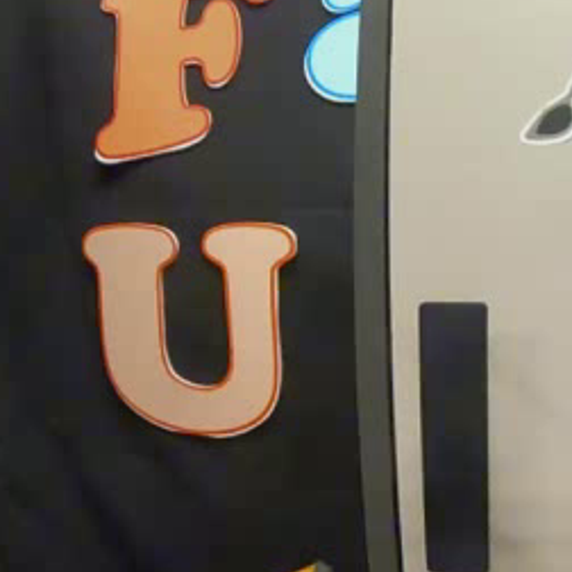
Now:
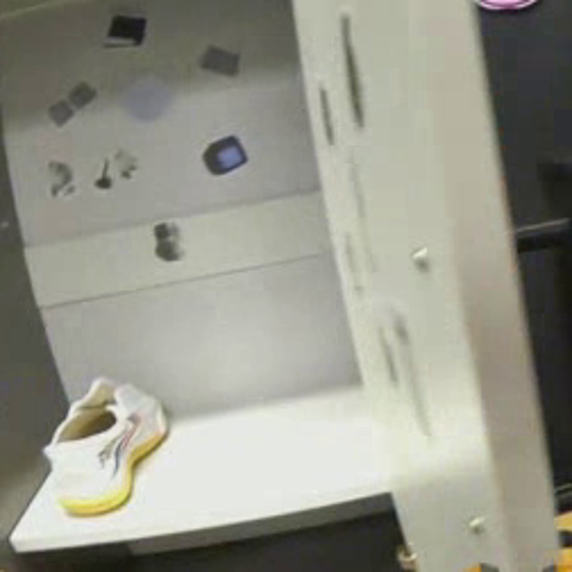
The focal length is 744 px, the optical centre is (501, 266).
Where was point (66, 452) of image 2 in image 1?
hidden
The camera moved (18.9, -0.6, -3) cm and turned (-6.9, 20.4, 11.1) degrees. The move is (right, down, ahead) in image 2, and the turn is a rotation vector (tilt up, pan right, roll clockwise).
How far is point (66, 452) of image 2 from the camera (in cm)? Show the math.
Match in image 1: hidden, so can't triangulate
Depth by eye ≈ 46.6 cm
